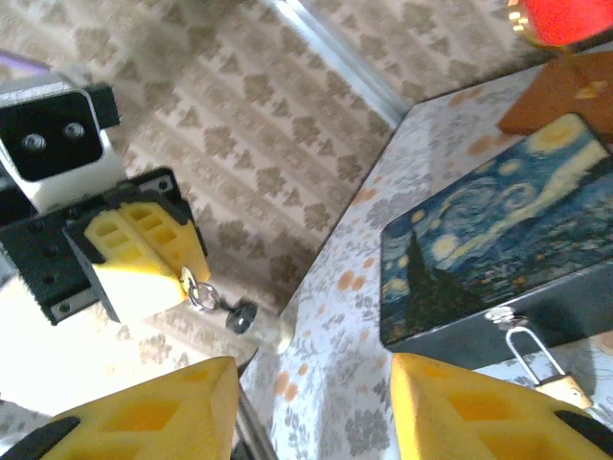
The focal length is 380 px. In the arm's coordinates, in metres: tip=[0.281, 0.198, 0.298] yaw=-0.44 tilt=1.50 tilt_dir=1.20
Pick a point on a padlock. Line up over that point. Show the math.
Padlock: pixel (560, 387)
Going straight down, the gripper lands: below the picture
Offset right in the picture ~ 0.004 m
Offset up in the picture ~ 0.118 m
Picture right, in the arm's axes = (cos(yaw), sin(yaw)) = (cos(-0.44), sin(-0.44)) = (0.905, -0.426)
Picture up, in the arm's axes = (-sin(yaw), cos(yaw)) = (0.426, 0.905)
Move = offset right * picture right + offset up * picture up = 0.004 * (0.905, -0.426) + 0.118 * (0.426, 0.905) = (0.054, 0.105) m
Goal = tip + move = (0.281, 0.198) + (0.054, 0.105) = (0.335, 0.303) m
Length of the move = sqrt(0.054**2 + 0.105**2) = 0.118 m
Lined up already (within 0.02 m)? 0.118 >= 0.02, so no
